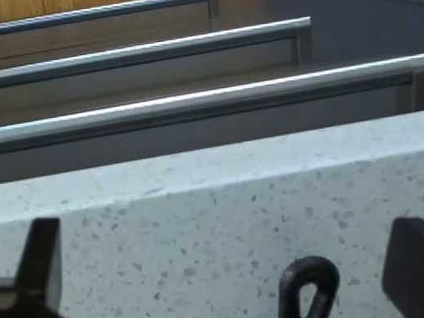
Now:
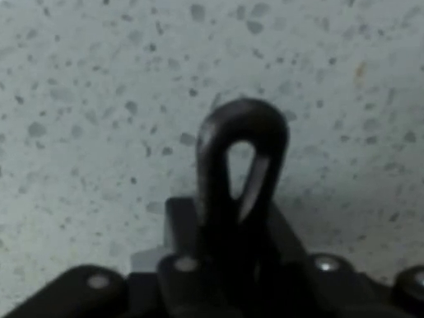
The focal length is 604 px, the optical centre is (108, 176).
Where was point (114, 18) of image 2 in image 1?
[256, 210]
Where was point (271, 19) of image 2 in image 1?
[354, 221]
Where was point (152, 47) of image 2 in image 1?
[276, 229]
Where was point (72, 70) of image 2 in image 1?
[222, 237]
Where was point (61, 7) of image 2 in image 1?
[224, 199]
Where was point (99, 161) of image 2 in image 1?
[225, 297]
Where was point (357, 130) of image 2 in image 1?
hidden
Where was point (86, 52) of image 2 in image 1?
[233, 227]
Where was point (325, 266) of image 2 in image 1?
on the gripper
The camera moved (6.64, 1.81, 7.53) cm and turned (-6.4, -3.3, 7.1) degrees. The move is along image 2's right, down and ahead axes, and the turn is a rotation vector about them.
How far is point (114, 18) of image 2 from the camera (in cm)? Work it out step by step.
In image 1: (256, 210)
Lens distortion: small
With the camera's turn undone = (256, 210) rotated by (6.4, 3.3, -7.1) degrees = (293, 122)
Parallax in x = 293 - 114 = 179 px
Pixels from centre = 293 - 108 = 185 px
Depth = (focal length * move right - pixels from centre * move ahead) / parallax = (604 * 6.64 - 185 * 7.53) / 179 = (4010.56 - 1393.05) / 179 = 2617.51 / 179 = 14.6 cm
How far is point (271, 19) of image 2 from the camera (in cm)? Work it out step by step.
In image 1: (354, 221)
Lens distortion: small
With the camera's turn undone = (354, 221) rotated by (6.4, 3.3, -7.1) degrees = (395, 120)
Parallax in x = 395 - 271 = 124 px
Pixels from centre = 395 - 108 = 287 px
Depth = (focal length * move right - pixels from centre * move ahead) / parallax = (604 * 6.64 - 287 * 7.53) / 124 = (4010.56 - 2161.11) / 124 = 1849.45 / 124 = 14.9 cm
